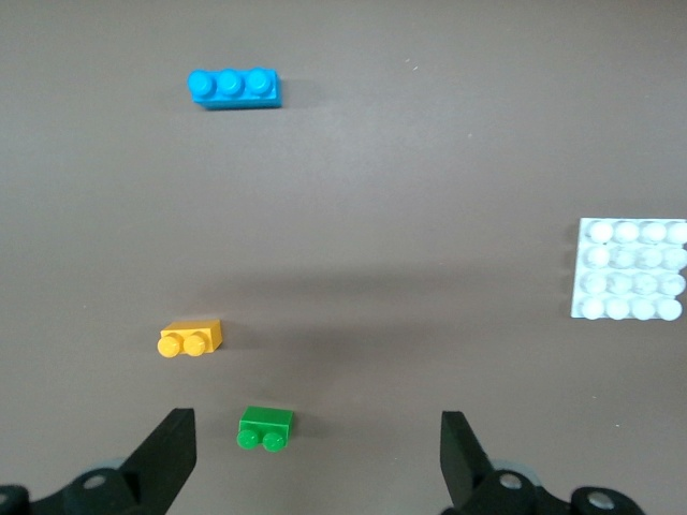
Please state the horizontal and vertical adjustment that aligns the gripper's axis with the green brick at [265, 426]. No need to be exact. 0.09 m left, then 0.18 m down
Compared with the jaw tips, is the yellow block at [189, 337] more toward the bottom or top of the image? top
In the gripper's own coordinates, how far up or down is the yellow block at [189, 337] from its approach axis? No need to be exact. 0.06 m down
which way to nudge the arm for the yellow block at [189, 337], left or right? left
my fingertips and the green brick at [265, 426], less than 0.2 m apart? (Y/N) N
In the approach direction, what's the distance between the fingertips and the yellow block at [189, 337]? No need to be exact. 0.32 m
